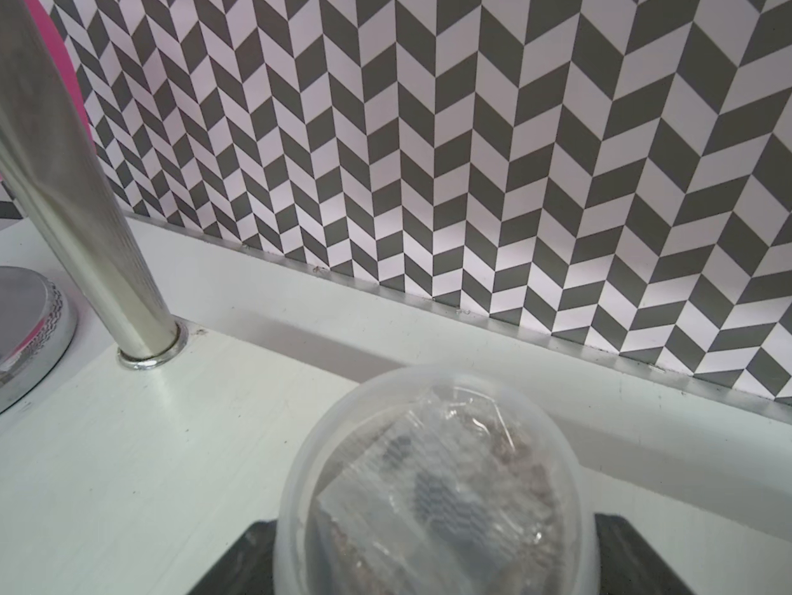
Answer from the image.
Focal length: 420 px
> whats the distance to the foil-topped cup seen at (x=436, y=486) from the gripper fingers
Roughly 0.013 m.
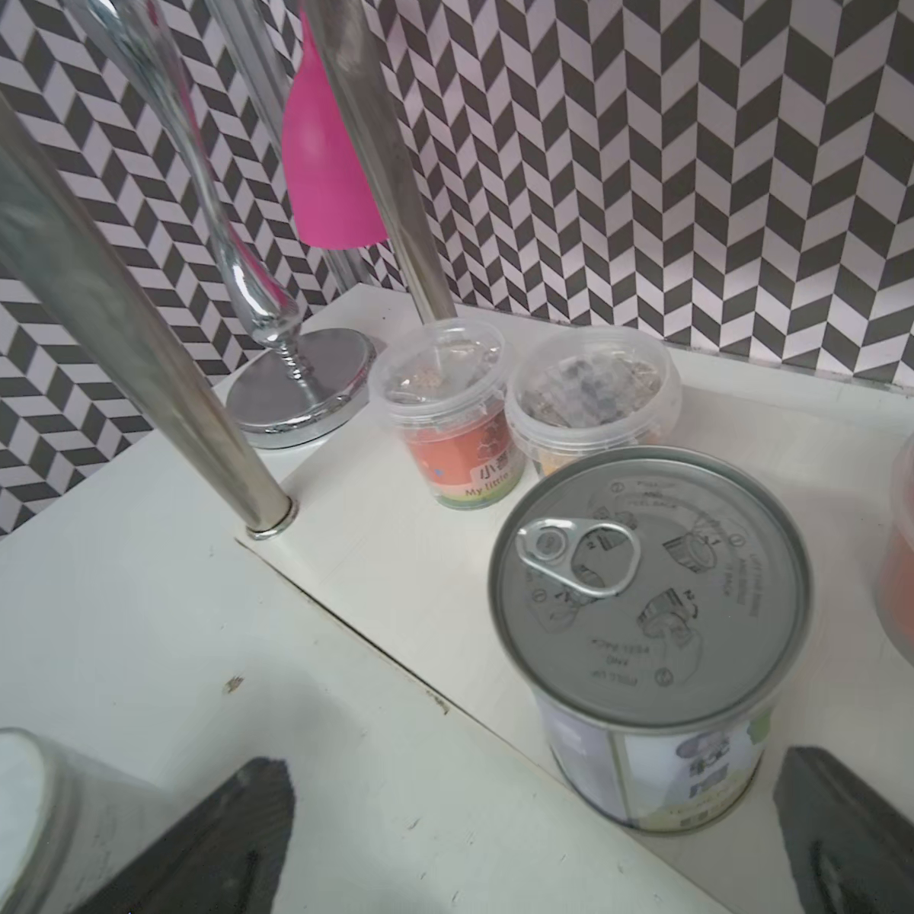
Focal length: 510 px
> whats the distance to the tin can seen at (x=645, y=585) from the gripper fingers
Roughly 0.053 m.
